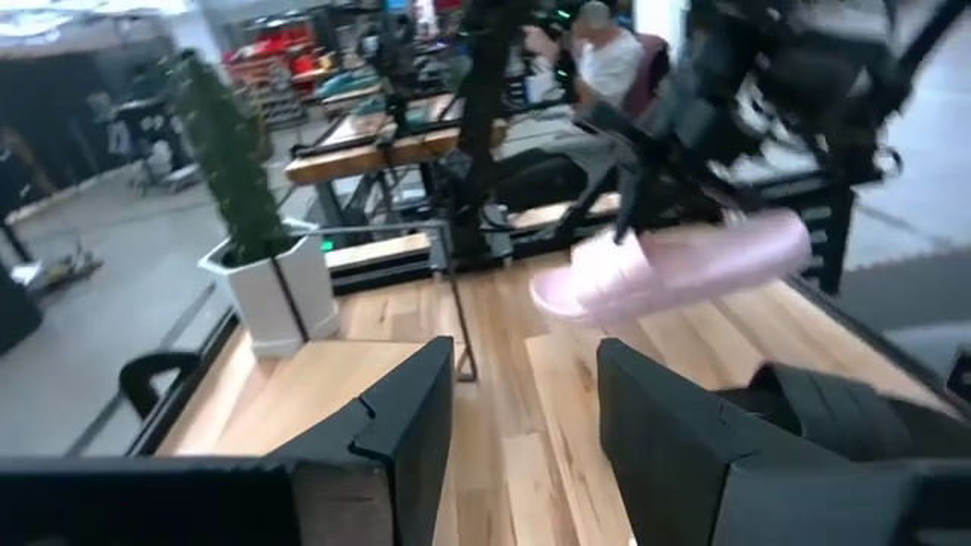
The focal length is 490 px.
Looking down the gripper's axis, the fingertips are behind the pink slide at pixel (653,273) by 28.9 centimetres.
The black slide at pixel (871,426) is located 33.8 centimetres from the end effector's fingertips.
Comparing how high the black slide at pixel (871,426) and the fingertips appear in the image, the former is lower.
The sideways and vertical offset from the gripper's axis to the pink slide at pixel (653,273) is 12.5 centimetres right and 8.1 centimetres down.
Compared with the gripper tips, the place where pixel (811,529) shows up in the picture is lower.
